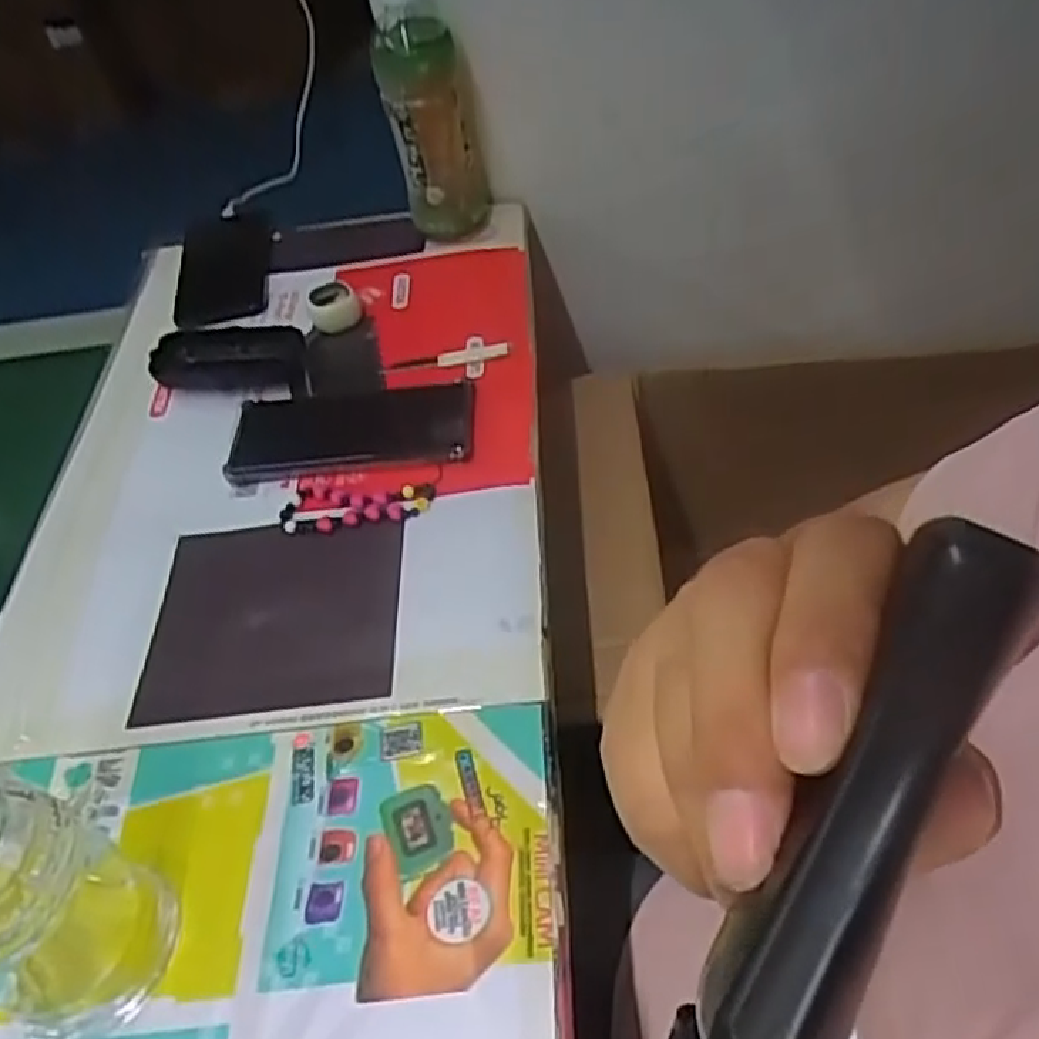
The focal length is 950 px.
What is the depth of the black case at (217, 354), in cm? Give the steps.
Endpoints: (149, 358), (304, 358)
Actual size: about 11.7 cm
Size in pixels = 304 - 149 = 155 px
Depth = focal length * actual size / size in pixels = 950 * 11.7 / 155 = 71.7 cm
